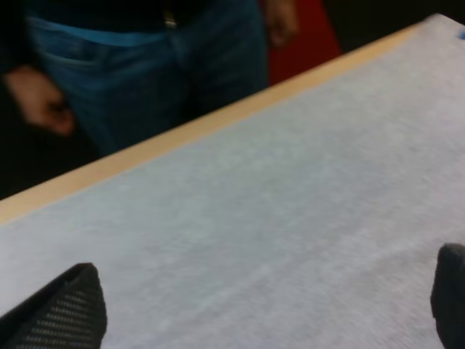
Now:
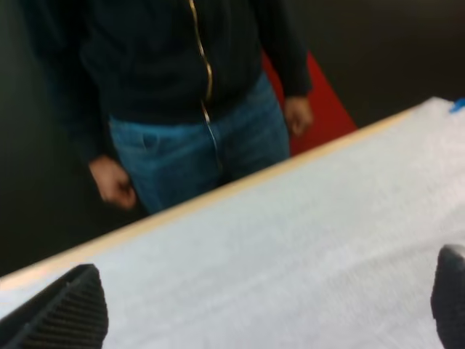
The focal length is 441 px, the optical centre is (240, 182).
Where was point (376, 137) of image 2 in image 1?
[379, 65]
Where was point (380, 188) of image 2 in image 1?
[391, 143]
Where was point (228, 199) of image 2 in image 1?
[200, 140]
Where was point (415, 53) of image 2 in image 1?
out of view
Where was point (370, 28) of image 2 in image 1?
out of view
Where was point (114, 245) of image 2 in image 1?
[52, 197]
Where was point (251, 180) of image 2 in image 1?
[228, 114]
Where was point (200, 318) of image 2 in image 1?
[184, 323]
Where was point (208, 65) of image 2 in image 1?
out of view
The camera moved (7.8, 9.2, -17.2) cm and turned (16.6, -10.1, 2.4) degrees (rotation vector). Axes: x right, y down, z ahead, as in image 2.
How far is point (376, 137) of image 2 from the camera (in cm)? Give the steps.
Match in image 1: (379, 65)
Lens distortion: small
Without the rotation = (379, 65) rotated by (-16.6, 10.1, -2.4) degrees = (461, 185)
Disparity in x = 461 - 376 = 85 px
Pixels from centre = 461 - 240 = 221 px
Depth = (focal length * move right - pixels from centre * move ahead) / disparity = (441 * 7.8 - 221 * (-17.2)) / 85 = (3439.8 - (-3801.2)) / 85 = 7241 / 85 = 85.2 cm
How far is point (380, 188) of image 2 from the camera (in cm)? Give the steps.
Match in image 1: (391, 143)
Lens distortion: small
Without the rotation = (391, 143) rotated by (-16.6, 10.1, -2.4) degrees = (489, 266)
Disparity in x = 489 - 380 = 109 px
Pixels from centre = 489 - 240 = 249 px
Depth = (focal length * move right - pixels from centre * move ahead) / disparity = (441 * 7.8 - 249 * (-17.2)) / 109 = (3439.8 - (-4282.8)) / 109 = 7722.6 / 109 = 70.8 cm
